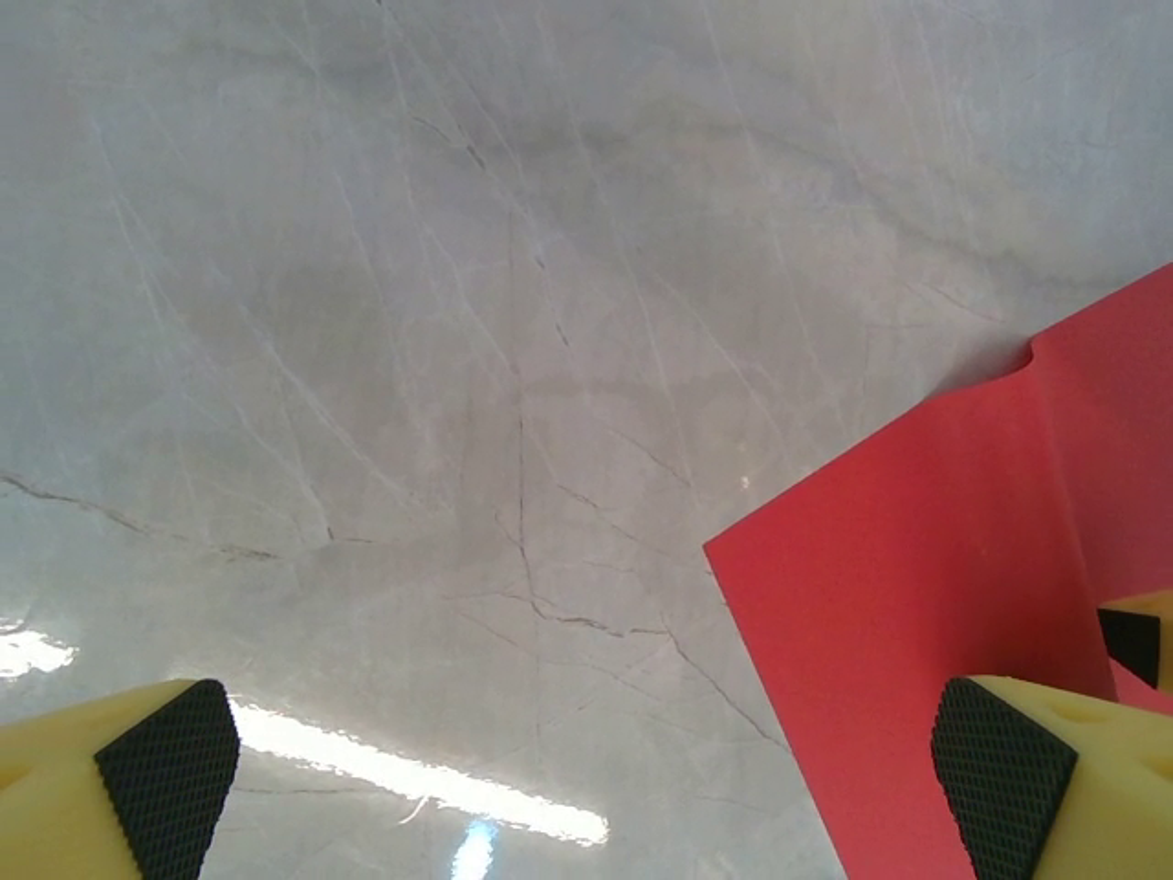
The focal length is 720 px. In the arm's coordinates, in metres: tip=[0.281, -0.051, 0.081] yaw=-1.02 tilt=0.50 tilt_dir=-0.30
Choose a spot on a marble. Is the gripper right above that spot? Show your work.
Marble: pixel (422, 316)
Where the gripper would land: (461, 572)
Offset right in the image ≈ -0.006 m
Offset up in the image ≈ 0.053 m
Image right, in the arm's axes = (cos(yaw), sin(yaw)) = (cos(-1.02), sin(-1.02)) = (0.523, -0.852)
Image up, in the arm's axes = (-sin(yaw), cos(yaw)) = (0.852, 0.523)
Move = offset right × image right + offset up × image up = -0.006 × (0.523, -0.852) + 0.053 × (0.852, 0.523) = (0.042, 0.033) m
Target = tip + move = (0.281, -0.051) + (0.042, 0.033) = (0.323, -0.018) m
Length of the move = √(0.042² + 0.033²) = 0.053 m
Lined up (within 0.02 m)? 0.053 ≥ 0.02, so no
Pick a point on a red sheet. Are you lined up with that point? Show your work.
Red sheet: pixel (959, 545)
Where the gripper would land: (461, 572)
Offset right in the image ≈ 0.141 m
Offset up in the image ≈ -0.009 m (measured in the arm's xy plane; from this camera angle, the point appears above the landing spot)
Image right, in the arm's axes = (cos(yaw), sin(yaw)) = (cos(-1.02), sin(-1.02)) = (0.523, -0.852)
Image up, in the arm's axes = (-sin(yaw), cos(yaw)) = (0.852, 0.523)
Move = offset right × image right + offset up × image up = 0.141 × (0.523, -0.852) + (-0.009) × (0.852, 0.523) = (0.066, -0.125) m
Target = tip + move = (0.281, -0.051) + (0.066, -0.125) = (0.347, -0.176) m
Length of the move = √(0.066² + (-0.125)²) = 0.141 m
Lined up (within 0.02 m)? 0.141 ≥ 0.02, so no
